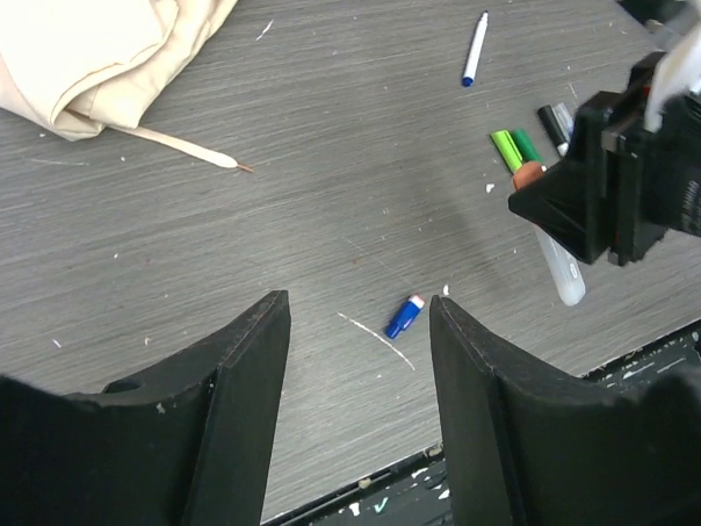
(1) Check whether the beige cloth near <92, 41> lies right of the TCP. True or false?
Solution: false
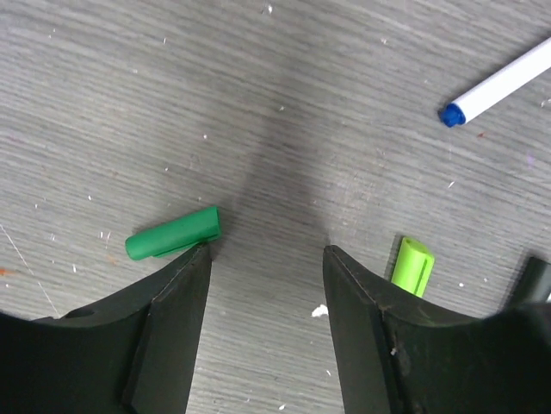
(2) Check whether the blue pen cap near <452, 116> lies right of the TCP. True or false?
Solution: true
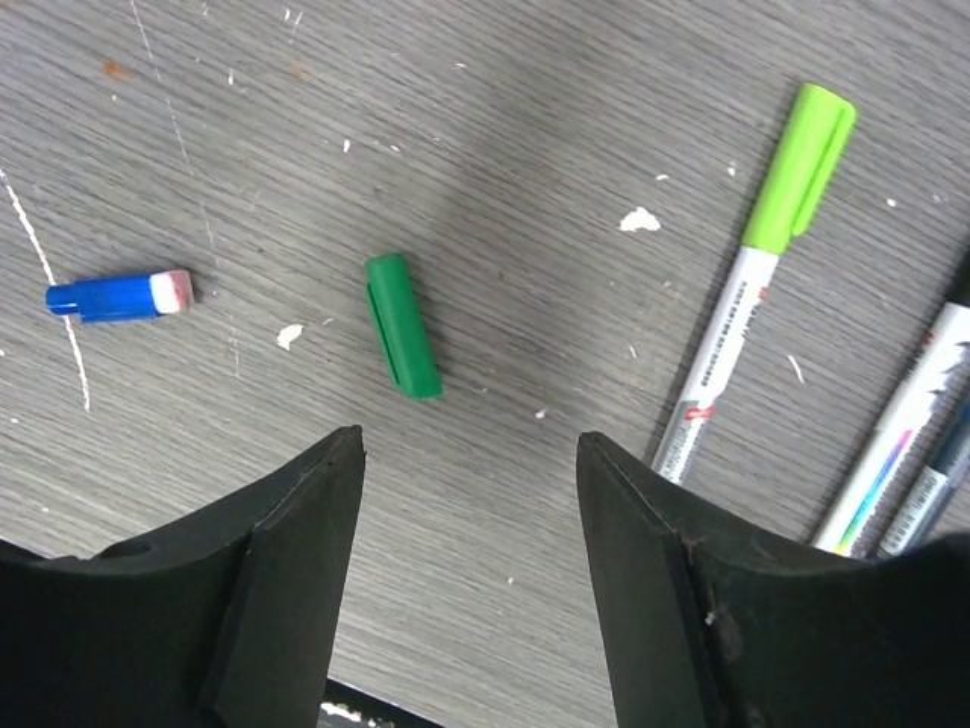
(3) Check whether the green cap near <823, 117> lies right of the TCP. True or false?
Solution: true
